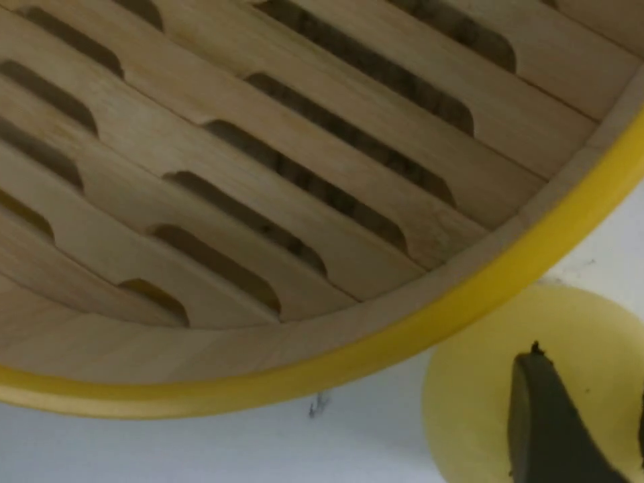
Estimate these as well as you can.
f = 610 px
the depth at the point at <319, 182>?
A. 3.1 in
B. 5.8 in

B

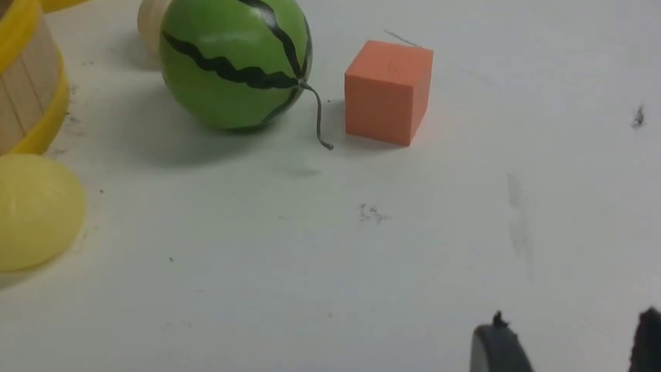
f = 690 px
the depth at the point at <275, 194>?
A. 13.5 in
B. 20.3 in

A

